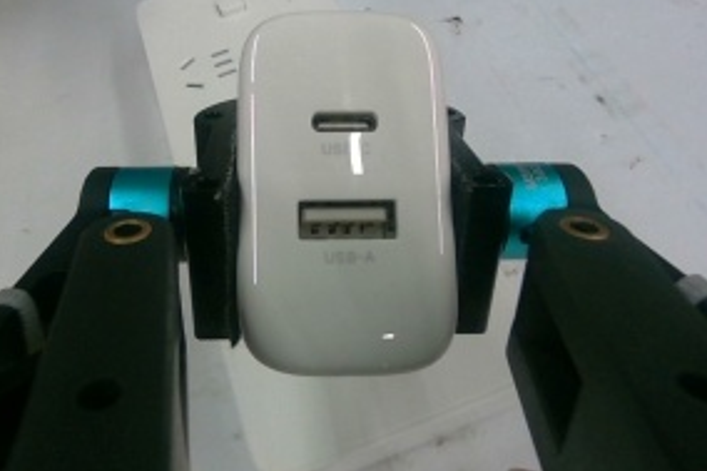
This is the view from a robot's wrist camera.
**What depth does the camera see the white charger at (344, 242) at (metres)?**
About 0.084 metres

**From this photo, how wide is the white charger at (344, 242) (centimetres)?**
About 3.3 centimetres

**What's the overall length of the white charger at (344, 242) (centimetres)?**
About 6.0 centimetres

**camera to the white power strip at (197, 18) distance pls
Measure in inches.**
About 9.7 inches

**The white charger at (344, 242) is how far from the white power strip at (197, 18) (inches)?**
About 7.4 inches

